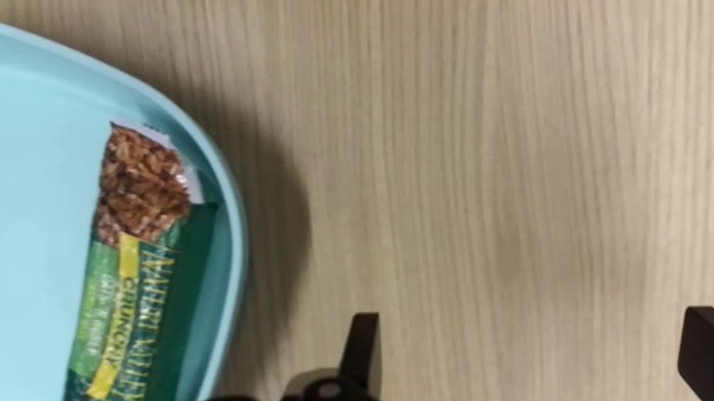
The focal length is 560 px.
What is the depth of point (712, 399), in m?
0.14
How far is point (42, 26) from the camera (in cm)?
22.2
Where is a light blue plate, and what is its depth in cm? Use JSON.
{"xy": [28, 100], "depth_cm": 22.6}
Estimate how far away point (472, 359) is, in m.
0.23
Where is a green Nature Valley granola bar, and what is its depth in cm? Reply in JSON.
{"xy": [154, 215], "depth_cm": 20.0}
